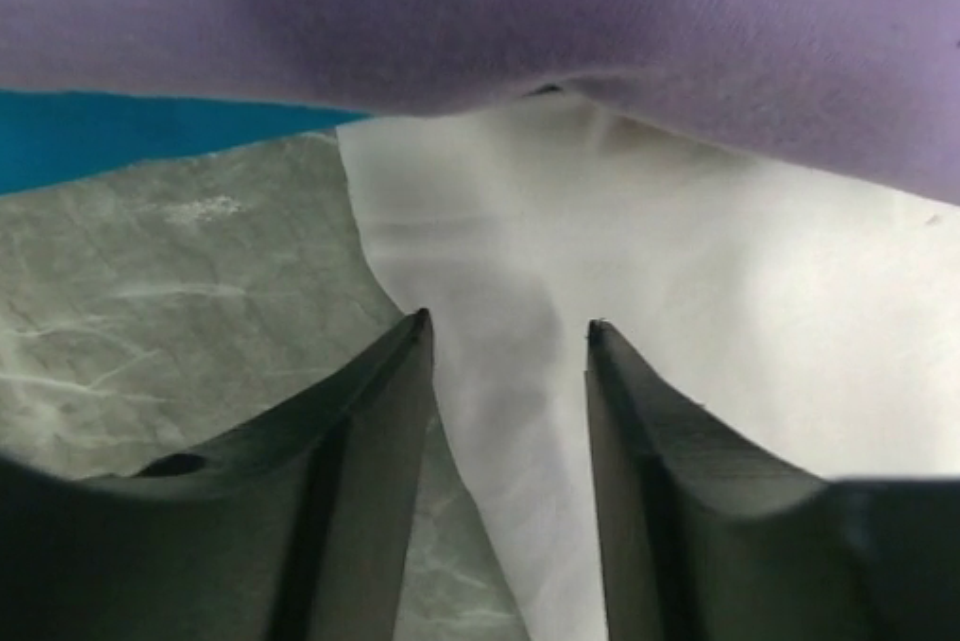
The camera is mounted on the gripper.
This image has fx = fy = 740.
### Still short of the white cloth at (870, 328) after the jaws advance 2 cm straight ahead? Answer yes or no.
Yes

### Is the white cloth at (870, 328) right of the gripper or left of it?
Right

